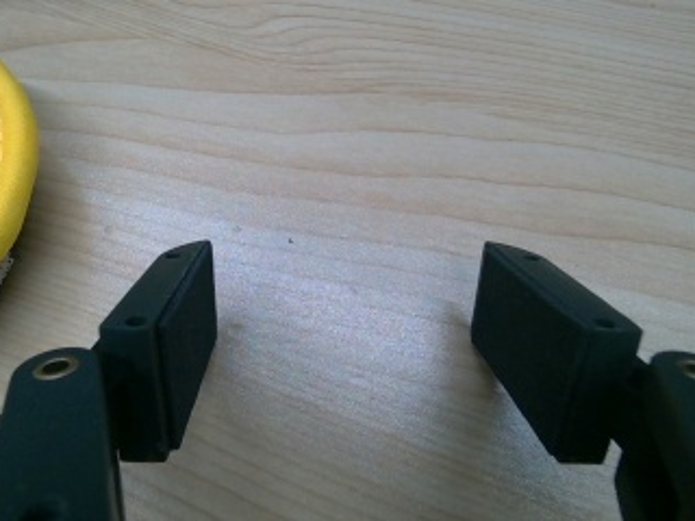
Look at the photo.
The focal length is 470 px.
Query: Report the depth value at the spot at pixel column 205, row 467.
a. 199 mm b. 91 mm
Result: b.
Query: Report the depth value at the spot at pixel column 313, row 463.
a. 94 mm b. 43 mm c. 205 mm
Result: a.
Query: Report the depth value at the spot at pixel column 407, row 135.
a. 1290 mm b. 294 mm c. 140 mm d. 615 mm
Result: c.
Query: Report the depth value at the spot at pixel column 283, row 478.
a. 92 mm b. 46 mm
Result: a.
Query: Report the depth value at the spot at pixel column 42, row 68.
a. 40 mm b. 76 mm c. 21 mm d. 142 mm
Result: d.
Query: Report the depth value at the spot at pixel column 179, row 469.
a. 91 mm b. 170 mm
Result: a.
